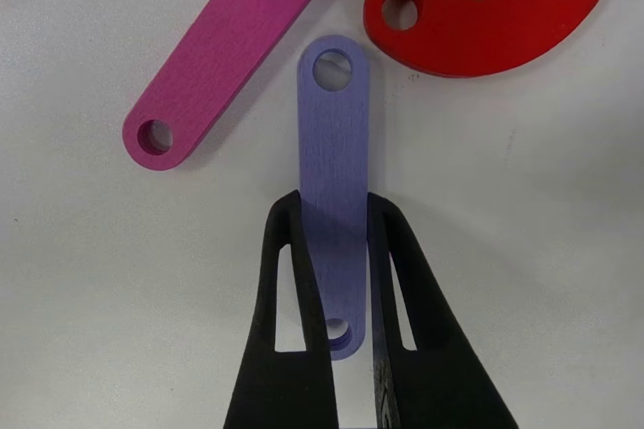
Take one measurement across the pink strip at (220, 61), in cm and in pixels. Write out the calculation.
Actual span ≈ 1.8 cm
Endpoints: (185, 34), (245, 81)
Span in pixels = √((245 - 185)² + (81 - 34)²) = 76 px
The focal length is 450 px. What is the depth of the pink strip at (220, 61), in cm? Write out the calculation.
Distance from the camera = focal length × actual span / span in pixels = 450 × 1.8 / 76 = 10.7 cm
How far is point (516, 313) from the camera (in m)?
0.139
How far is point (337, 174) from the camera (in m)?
0.115
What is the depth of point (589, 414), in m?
0.149
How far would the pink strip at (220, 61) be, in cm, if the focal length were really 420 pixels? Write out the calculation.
Distance from the camera = focal length × actual span / span in pixels = 420 × 1.8 / 76 = 9.9 cm
